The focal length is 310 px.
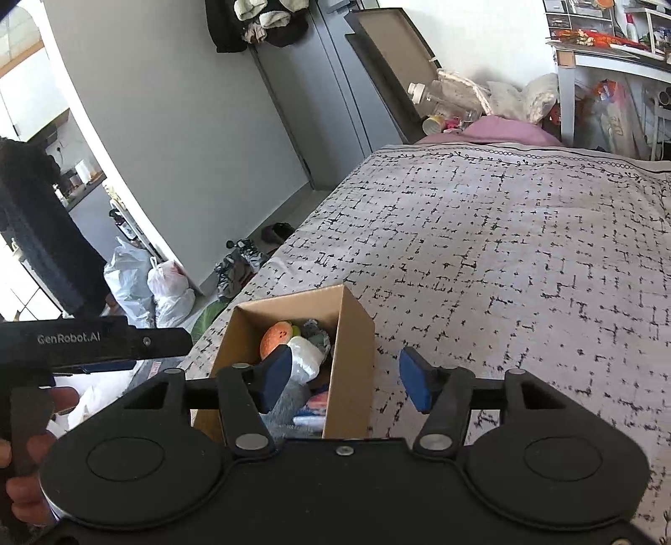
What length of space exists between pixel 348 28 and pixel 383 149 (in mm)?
723

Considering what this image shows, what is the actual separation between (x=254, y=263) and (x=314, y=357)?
3.662 feet

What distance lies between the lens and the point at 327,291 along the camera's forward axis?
32.9cm

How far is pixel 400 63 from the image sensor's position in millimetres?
793

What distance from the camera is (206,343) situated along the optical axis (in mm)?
461

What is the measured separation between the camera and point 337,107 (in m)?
1.337

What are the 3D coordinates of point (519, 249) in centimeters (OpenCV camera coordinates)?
(23.5, -3.8, 37.3)

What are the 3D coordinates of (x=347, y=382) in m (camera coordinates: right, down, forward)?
(0.002, 0.092, 0.263)

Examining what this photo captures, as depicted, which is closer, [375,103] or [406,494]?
[406,494]

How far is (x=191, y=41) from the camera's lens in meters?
1.007

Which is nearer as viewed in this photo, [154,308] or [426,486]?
[426,486]

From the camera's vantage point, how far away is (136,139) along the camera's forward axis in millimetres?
995

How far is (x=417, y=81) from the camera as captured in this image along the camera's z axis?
2.773ft

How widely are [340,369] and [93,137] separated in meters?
1.364

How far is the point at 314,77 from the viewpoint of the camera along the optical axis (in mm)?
1265

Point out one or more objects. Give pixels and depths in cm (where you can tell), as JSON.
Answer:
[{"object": "brown cardboard box", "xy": [352, 336], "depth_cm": 29.9}, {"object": "bed", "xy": [503, 252], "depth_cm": 38.3}, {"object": "burger plush", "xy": [276, 338]}]

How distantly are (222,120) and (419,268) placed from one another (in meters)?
1.335

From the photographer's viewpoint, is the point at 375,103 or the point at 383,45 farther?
the point at 375,103
